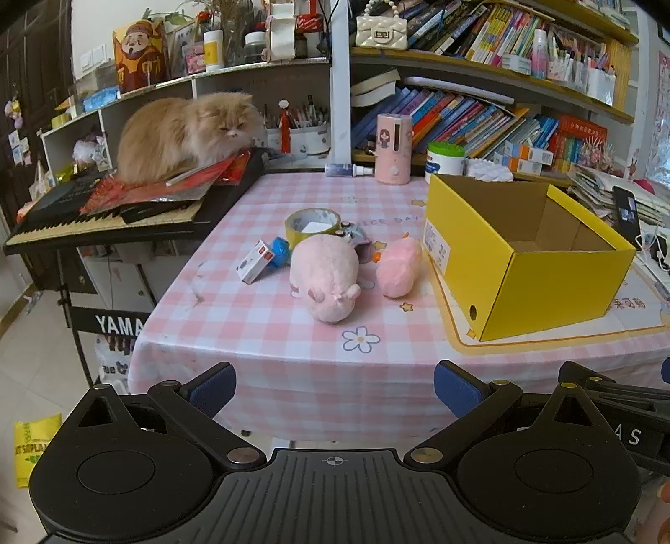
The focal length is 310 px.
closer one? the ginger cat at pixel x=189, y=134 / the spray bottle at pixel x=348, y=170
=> The ginger cat.
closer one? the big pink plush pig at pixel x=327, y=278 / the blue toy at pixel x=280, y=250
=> The big pink plush pig.
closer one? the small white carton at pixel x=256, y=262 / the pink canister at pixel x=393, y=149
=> The small white carton.
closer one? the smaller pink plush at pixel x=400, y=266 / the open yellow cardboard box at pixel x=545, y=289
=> The open yellow cardboard box.
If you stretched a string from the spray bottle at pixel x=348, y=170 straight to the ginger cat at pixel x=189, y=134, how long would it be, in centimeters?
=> 39.7 cm.
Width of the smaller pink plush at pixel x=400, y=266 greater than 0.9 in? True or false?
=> True.
